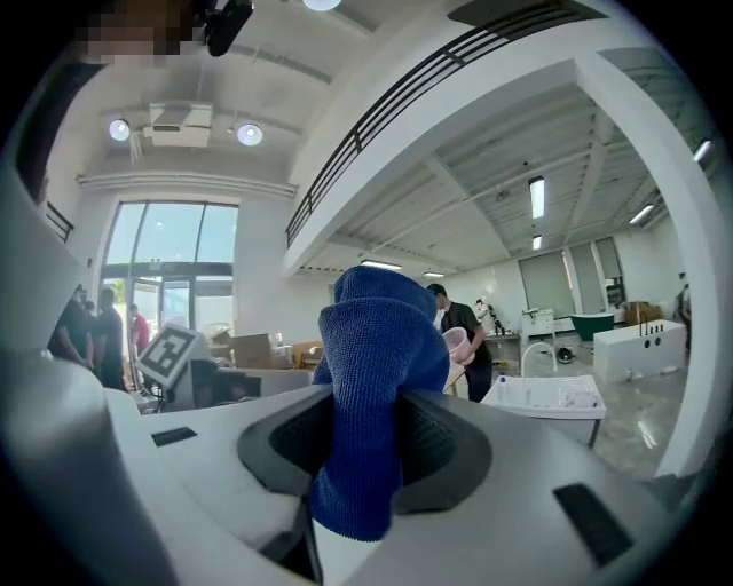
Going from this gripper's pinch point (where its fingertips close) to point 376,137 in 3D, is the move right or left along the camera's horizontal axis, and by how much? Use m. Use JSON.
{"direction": "right", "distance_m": 0.089}

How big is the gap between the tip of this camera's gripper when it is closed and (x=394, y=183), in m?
2.23

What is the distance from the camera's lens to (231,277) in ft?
11.20

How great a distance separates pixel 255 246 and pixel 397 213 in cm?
339.2

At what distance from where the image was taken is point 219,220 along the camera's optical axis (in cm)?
333.0

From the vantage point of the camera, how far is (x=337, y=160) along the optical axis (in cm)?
215.2

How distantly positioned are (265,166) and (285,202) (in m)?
1.16

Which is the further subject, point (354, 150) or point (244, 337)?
point (244, 337)

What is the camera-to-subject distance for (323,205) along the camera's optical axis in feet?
6.99

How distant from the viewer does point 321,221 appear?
2.19 m

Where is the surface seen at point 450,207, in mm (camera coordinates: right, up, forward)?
(1119, 1233, 2041)

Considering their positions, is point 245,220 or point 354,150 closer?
point 354,150

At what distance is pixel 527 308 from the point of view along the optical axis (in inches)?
161.36

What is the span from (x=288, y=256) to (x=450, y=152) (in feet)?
11.34

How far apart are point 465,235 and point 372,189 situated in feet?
8.75

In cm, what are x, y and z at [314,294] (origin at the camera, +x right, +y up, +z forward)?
(-140.4, 11.0, 442.6)

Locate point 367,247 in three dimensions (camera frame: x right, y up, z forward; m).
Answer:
(-0.013, 0.966, 3.178)

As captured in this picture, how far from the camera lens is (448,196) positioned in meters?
2.06

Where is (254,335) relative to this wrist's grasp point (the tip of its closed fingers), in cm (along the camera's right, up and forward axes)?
(-167.3, -49.8, 217.0)

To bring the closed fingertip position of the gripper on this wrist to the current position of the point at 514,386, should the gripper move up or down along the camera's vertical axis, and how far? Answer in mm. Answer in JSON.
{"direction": "down", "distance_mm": 502}

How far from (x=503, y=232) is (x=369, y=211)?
3.21 metres

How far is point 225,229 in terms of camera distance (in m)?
3.41

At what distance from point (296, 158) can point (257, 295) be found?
3.40 metres

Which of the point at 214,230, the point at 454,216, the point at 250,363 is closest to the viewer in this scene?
the point at 250,363

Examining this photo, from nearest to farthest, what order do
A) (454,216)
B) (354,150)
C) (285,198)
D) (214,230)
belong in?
(354,150), (454,216), (214,230), (285,198)

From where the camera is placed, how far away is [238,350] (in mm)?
2129
